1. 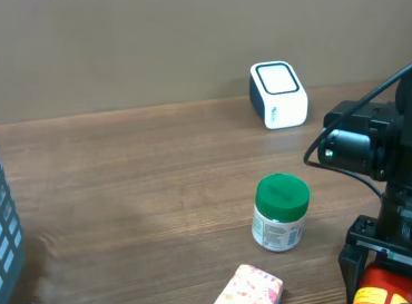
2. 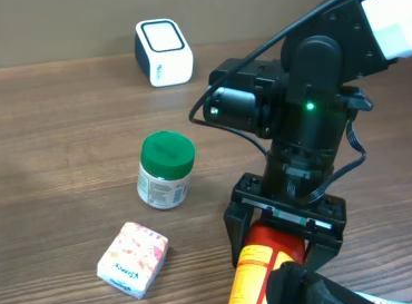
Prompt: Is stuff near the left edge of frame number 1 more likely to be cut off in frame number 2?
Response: Yes

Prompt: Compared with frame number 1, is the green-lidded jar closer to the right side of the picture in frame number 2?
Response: No

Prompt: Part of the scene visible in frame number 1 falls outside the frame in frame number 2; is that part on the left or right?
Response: Left

